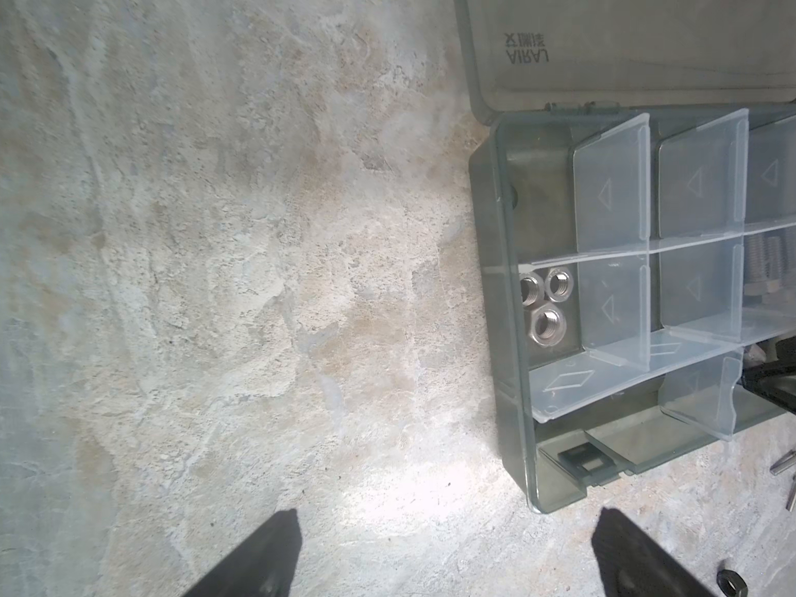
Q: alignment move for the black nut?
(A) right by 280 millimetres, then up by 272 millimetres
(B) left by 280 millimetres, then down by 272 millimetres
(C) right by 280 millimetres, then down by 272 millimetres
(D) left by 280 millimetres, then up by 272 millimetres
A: (C) right by 280 millimetres, then down by 272 millimetres
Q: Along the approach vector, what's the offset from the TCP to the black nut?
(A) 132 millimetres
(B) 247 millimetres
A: (A) 132 millimetres
